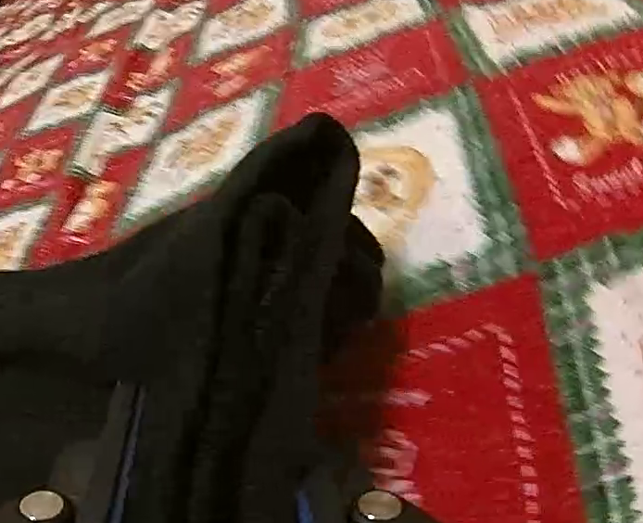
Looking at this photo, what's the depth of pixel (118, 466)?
3.3 inches

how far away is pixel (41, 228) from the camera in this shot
12.9 inches

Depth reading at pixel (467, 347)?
5.1 inches

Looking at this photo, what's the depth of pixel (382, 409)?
5.1 inches

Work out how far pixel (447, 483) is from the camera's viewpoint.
4.4 inches

